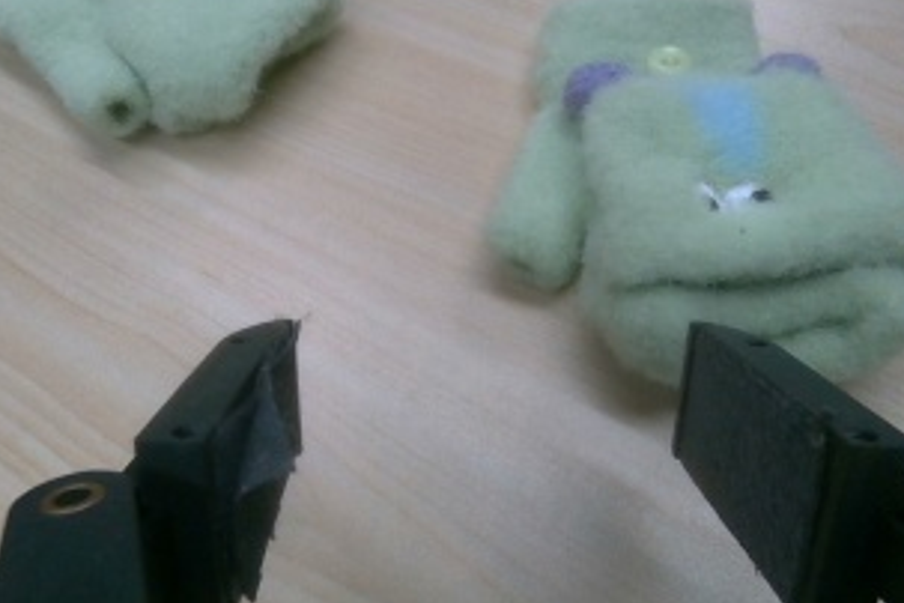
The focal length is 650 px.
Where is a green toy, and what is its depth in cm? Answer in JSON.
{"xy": [708, 192], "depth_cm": 13.1}
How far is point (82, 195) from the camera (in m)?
0.175
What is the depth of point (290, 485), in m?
0.131
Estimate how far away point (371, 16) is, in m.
0.201
